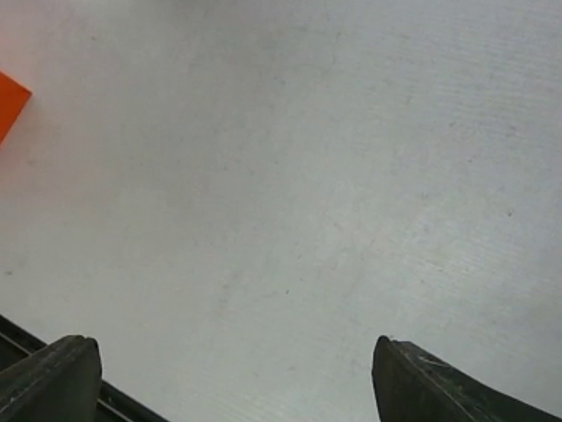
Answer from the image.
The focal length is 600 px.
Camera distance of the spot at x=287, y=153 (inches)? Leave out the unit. 18
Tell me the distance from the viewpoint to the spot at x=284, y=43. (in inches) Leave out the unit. 19
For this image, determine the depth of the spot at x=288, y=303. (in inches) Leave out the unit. 16
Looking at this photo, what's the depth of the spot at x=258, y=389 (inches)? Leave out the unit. 16
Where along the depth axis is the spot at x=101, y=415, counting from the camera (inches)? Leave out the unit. 18
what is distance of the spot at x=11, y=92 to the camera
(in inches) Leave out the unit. 22
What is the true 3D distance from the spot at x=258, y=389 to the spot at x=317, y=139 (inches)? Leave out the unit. 7
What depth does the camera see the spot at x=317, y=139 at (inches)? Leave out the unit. 18
